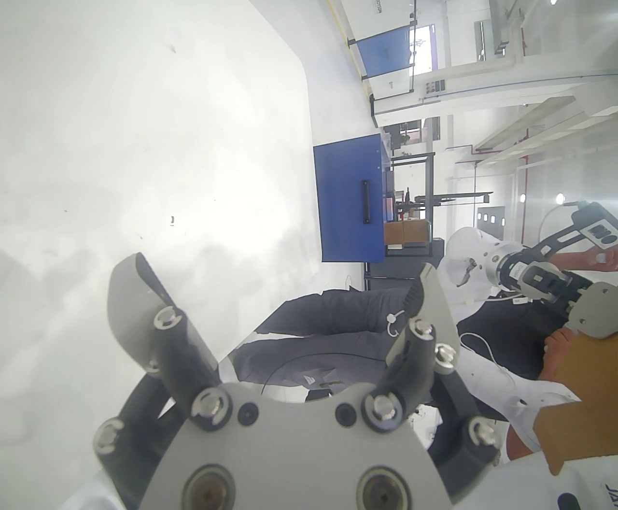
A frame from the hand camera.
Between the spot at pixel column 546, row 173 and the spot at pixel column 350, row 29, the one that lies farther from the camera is the spot at pixel column 546, row 173.
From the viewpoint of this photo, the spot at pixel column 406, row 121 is 5.40 m away.
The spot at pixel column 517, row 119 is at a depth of 4.80 m.
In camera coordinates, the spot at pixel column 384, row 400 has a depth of 0.06 m.
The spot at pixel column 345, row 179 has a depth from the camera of 0.73 m.
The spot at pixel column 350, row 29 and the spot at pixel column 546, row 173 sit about 5.45 m from each other.
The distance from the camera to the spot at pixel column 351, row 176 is 0.72 m.
